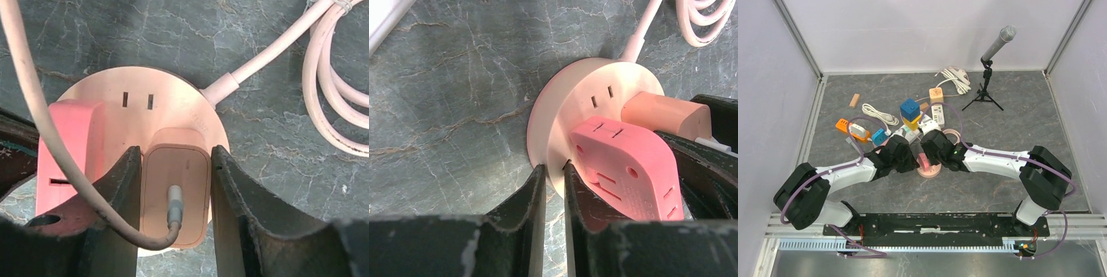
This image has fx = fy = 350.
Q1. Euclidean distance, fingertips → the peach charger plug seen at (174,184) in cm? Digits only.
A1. 1.7

